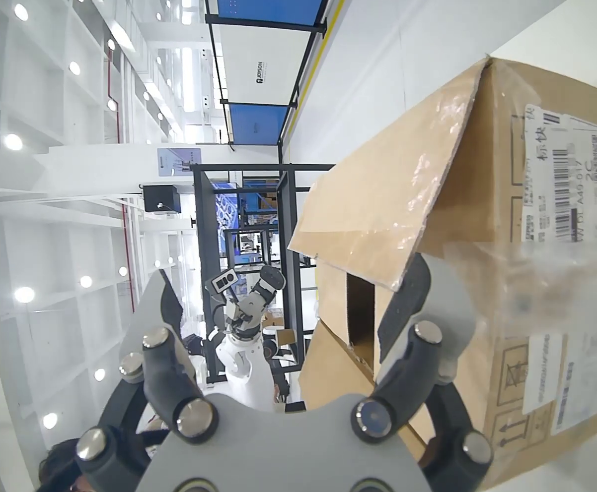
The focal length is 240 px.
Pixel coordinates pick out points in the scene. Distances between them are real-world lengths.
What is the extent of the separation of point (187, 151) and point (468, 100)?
12.960ft

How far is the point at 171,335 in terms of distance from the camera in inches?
3.10

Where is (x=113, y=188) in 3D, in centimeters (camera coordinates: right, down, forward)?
(-260.2, -77.9, 325.8)

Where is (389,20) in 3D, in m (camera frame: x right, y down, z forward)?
(0.555, -1.372, 1.371)

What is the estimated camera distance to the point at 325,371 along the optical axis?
33.4 centimetres

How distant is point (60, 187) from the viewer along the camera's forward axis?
3059mm

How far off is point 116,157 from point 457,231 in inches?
166.60

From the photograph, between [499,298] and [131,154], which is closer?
[499,298]

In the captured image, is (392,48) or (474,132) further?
(392,48)

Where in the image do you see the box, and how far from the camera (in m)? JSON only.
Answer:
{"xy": [483, 229], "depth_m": 0.109}

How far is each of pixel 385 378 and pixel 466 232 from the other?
90 mm

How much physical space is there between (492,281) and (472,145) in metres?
0.065

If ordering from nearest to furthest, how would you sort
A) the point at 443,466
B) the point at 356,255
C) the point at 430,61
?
the point at 443,466 < the point at 356,255 < the point at 430,61

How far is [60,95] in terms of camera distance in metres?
3.276

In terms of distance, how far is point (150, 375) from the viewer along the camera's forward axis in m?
0.067

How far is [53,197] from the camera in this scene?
10.004ft

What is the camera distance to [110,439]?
0.060 metres

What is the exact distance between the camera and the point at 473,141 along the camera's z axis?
110 millimetres
